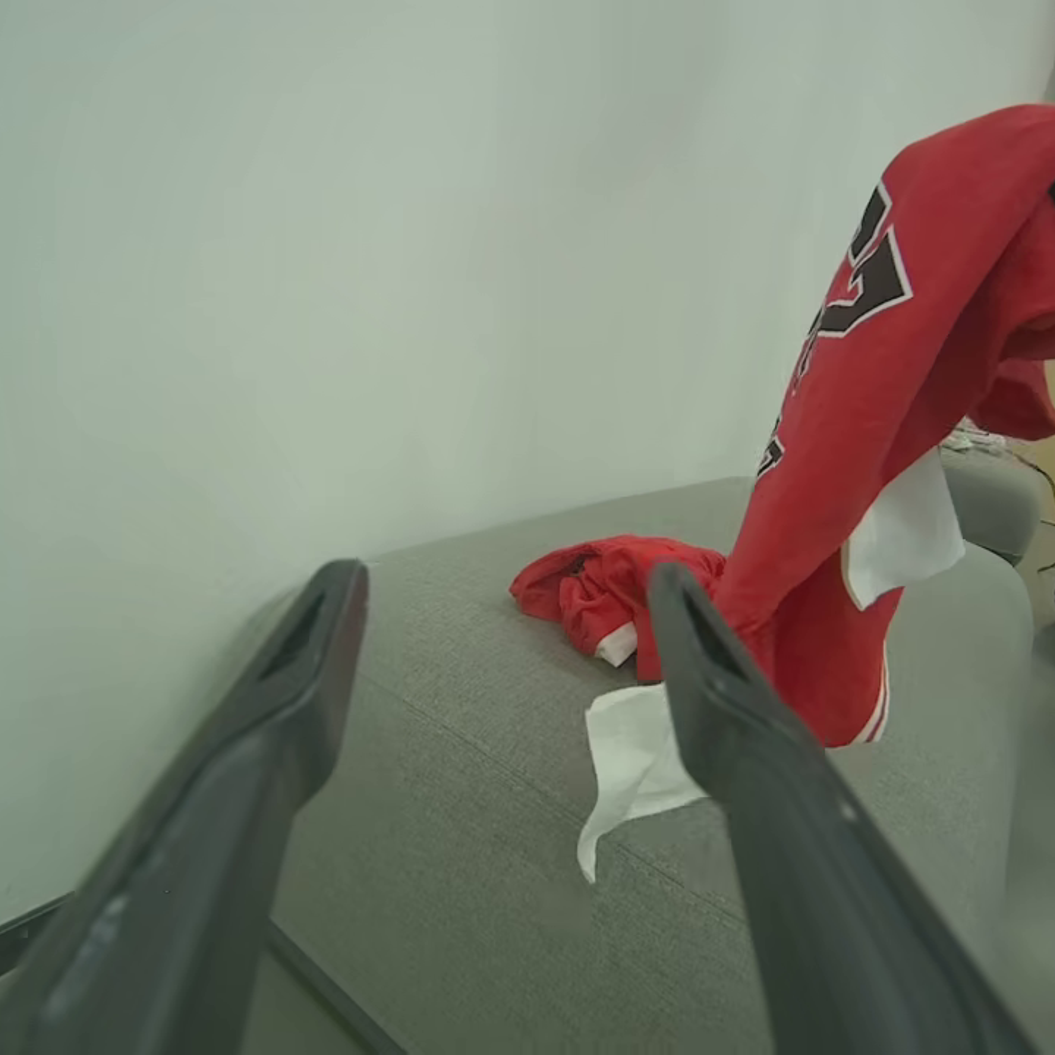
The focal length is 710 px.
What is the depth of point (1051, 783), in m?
1.081
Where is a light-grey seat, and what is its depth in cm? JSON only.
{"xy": [500, 957], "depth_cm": 40.9}
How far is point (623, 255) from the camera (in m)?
0.841
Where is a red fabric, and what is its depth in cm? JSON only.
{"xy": [578, 588], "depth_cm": 50.7}
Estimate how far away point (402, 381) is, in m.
0.668
